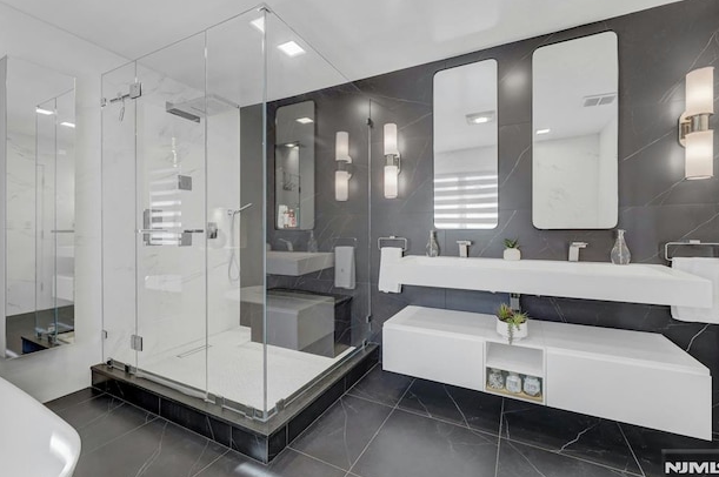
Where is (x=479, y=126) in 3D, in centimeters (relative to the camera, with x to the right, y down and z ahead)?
(92, -86, 247)

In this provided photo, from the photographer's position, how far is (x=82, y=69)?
2.34 metres

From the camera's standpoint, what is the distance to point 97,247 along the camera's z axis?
2.44m

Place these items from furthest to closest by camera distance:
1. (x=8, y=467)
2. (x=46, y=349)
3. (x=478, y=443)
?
1. (x=46, y=349)
2. (x=478, y=443)
3. (x=8, y=467)

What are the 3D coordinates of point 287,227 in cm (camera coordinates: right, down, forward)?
(-48, -8, 217)

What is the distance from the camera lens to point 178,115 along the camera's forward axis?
7.94 feet

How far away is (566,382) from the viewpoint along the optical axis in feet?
5.74

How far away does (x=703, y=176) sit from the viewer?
182cm

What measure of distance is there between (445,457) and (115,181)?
2.87 metres

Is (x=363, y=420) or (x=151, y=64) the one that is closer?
(x=363, y=420)

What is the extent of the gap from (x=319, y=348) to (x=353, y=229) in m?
0.96

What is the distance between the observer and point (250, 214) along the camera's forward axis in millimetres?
2109

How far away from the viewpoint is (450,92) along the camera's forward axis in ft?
8.41

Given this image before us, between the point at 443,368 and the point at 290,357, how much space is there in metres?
1.00

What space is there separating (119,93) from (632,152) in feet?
11.8

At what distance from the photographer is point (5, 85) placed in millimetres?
1917

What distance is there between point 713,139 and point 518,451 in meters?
2.09

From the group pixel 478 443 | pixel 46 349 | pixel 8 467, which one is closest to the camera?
pixel 8 467

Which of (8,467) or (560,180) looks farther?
(560,180)

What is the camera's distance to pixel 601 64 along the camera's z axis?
2106mm

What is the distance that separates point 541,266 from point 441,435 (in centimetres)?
123

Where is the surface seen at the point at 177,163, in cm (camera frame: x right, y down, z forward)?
(-134, -55, 237)

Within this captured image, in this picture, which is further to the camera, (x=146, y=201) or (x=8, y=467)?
(x=146, y=201)
